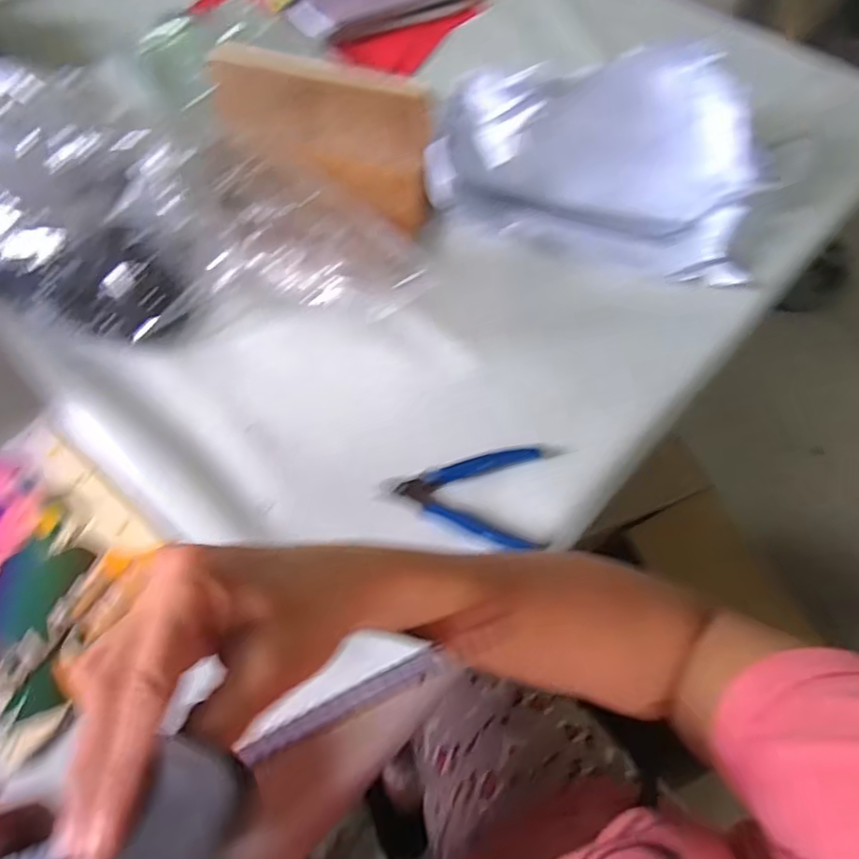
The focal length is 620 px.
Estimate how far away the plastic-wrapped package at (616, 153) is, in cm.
57.1
